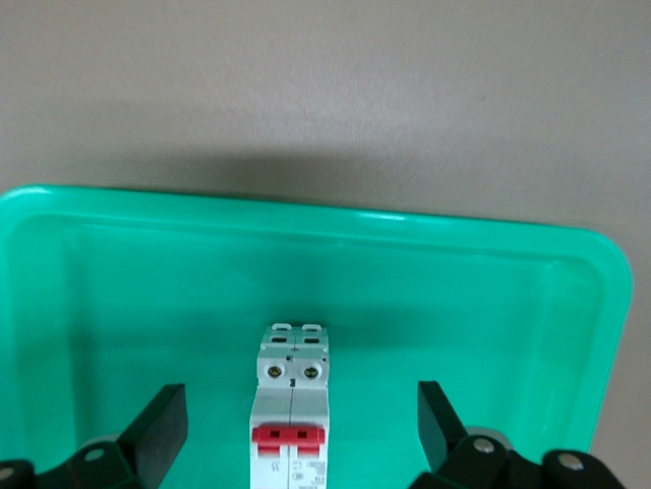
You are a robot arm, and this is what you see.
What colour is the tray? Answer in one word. Green
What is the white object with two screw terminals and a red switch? It is a circuit breaker.
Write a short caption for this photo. A circuit breaker sits in a plastic tray between the black fingers of a gripper.
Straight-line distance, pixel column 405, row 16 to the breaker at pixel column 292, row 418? approx. 202 mm
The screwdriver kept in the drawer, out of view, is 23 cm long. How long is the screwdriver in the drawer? The screwdriver is 23 cm long.
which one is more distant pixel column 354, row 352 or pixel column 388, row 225 pixel column 354, row 352
